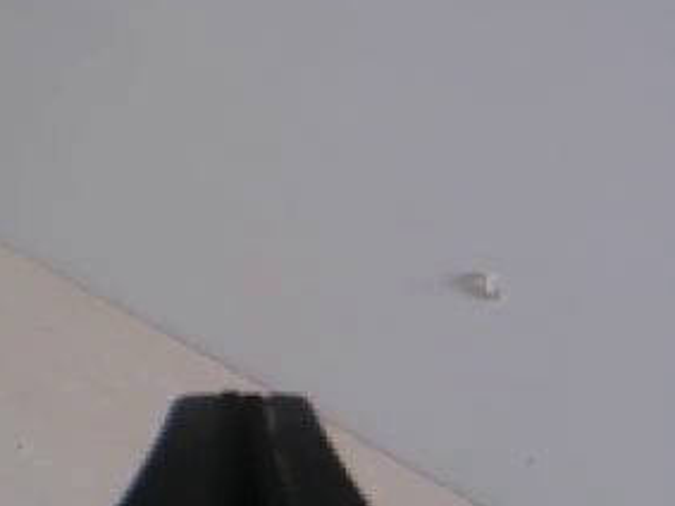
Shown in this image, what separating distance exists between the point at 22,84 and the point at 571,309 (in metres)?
0.33

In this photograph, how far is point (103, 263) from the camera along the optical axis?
2.243 ft

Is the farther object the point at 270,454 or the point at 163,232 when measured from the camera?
the point at 163,232

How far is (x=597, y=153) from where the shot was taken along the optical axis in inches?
24.66

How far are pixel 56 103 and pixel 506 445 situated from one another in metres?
0.33

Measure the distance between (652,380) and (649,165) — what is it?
0.424 feet

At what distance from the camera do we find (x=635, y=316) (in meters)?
0.67

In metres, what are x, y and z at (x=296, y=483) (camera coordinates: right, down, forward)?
(-0.003, 0.019, 0.098)

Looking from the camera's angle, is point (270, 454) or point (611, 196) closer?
point (270, 454)

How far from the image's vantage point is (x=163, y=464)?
100 millimetres

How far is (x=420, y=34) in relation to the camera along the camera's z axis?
23.87 inches

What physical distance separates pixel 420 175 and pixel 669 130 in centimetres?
12.8

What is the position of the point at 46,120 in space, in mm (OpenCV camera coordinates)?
(-164, -74, 647)

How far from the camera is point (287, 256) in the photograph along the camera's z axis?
0.67m

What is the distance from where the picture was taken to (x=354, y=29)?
1.995ft

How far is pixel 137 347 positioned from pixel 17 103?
0.508 ft

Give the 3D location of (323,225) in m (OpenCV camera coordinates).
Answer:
(-0.008, -0.015, 0.659)

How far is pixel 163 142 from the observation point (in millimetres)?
646

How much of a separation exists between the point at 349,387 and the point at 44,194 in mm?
212

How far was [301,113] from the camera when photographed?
0.63 m
